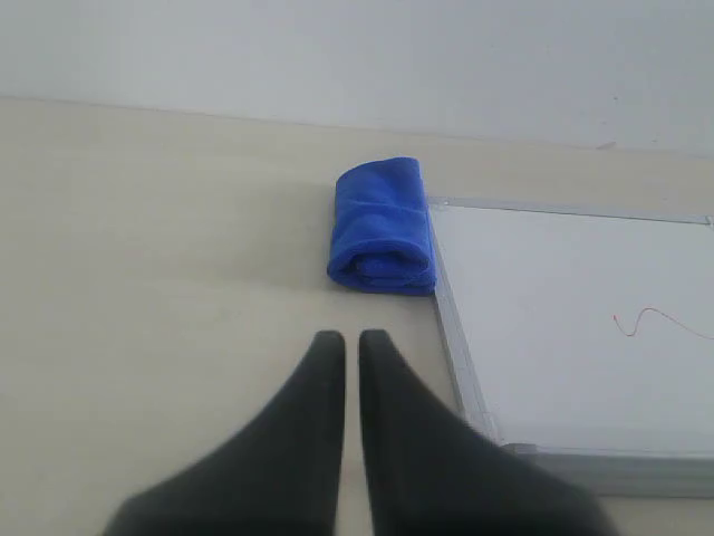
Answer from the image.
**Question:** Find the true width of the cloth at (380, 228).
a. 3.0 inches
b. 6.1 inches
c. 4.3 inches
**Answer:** a

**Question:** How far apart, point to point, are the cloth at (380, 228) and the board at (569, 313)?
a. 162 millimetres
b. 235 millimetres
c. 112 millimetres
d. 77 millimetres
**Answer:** a

